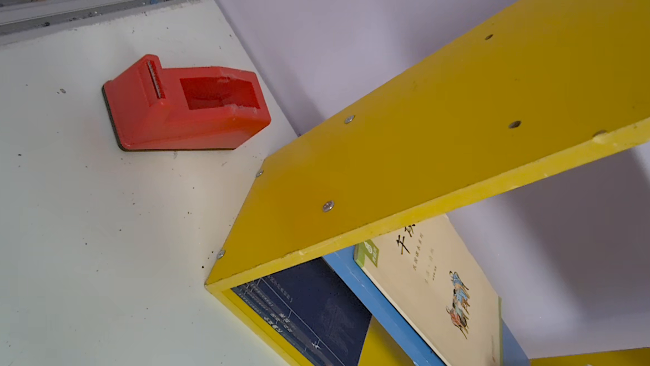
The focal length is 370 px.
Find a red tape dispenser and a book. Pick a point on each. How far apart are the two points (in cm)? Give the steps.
Red tape dispenser: at (174, 109), depth ≈ 32.8 cm
Book: at (303, 301), depth ≈ 40.5 cm
Difference in the image plane ≈ 21.3 cm
Depth difference = 40.5 − 32.8 = 7.7 cm
Total distance = √(difference in the image plane² + depth difference²) = √(21.3² + 7.7²) = 22.6 cm
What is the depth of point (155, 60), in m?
0.316
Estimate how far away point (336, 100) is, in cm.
56.9
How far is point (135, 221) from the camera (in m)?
0.334
